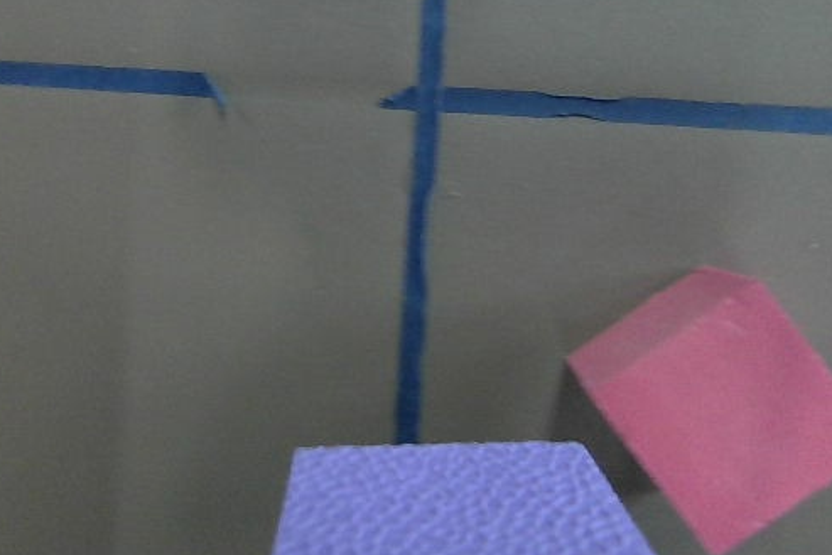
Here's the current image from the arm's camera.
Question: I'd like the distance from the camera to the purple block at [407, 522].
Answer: Depth: 12.7cm.

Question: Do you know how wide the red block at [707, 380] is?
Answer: Maybe 6.1cm.

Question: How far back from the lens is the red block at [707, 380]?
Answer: It's roughly 23.6cm from the lens.

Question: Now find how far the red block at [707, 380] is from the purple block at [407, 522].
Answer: roughly 14.5cm

